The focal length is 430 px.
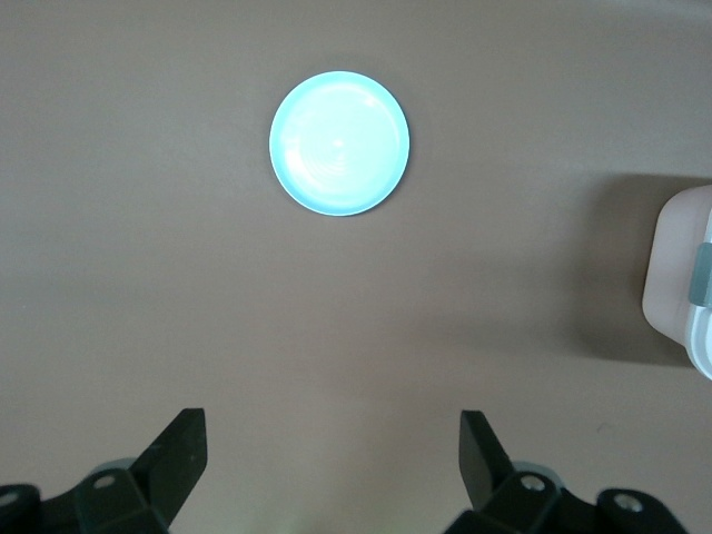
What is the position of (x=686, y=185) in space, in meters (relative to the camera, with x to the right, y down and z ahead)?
(0.430, -0.114, 0.562)

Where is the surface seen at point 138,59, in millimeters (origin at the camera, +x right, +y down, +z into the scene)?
(-301, -289, 583)

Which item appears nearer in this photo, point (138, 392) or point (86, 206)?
point (86, 206)

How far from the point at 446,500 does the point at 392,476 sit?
9.1 centimetres

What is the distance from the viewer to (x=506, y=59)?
552 millimetres

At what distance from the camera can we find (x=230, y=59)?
0.575 meters

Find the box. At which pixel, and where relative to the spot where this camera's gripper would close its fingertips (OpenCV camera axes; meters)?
(679, 279), offset (0.377, -0.053, 0.326)

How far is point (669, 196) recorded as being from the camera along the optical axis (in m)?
0.565

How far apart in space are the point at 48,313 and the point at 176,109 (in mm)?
367

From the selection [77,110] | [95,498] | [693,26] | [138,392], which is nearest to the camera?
[95,498]

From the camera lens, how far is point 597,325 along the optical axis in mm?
598

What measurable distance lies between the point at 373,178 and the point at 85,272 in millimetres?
448

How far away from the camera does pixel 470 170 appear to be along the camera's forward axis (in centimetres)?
57.7

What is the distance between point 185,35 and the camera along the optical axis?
1.882 feet

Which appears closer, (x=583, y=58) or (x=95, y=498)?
(x=95, y=498)

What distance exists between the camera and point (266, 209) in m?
0.603

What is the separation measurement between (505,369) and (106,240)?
609 millimetres

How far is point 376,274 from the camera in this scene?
608 mm
